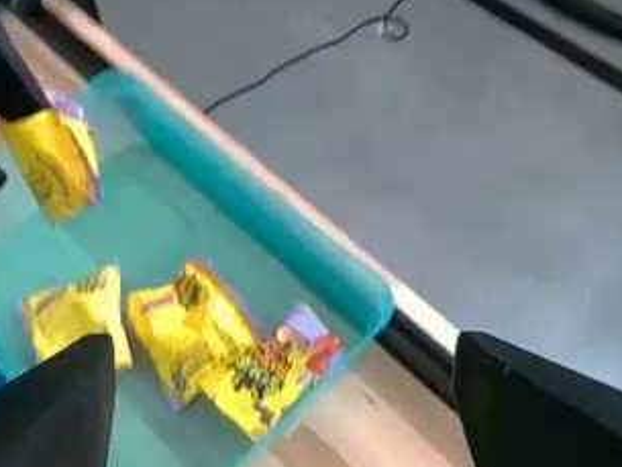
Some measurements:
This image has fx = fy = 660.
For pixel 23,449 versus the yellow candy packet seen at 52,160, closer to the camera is pixel 23,449.
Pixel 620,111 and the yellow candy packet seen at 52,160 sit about 1709 millimeters from each other.
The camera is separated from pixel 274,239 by 444 millimeters.
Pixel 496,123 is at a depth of 1680 millimeters.
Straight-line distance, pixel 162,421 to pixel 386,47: 1546 millimeters.
